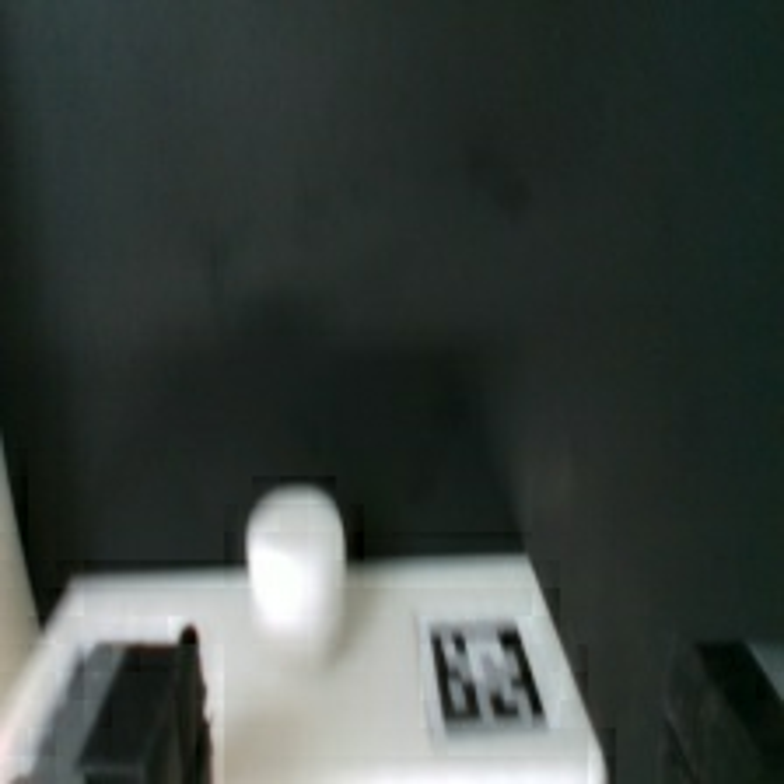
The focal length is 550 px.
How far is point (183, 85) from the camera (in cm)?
11.4
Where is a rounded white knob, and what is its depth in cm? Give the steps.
Position in the image: (295, 544)
Edges: (250, 575), (341, 575)
Span in pixels = 341 - 250 = 91 px
Real span: about 1.8 cm
Depth = focal length * real span / span in pixels = 550 * 1.8 / 91 = 10.9 cm
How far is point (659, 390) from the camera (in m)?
0.14
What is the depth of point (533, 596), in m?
0.13
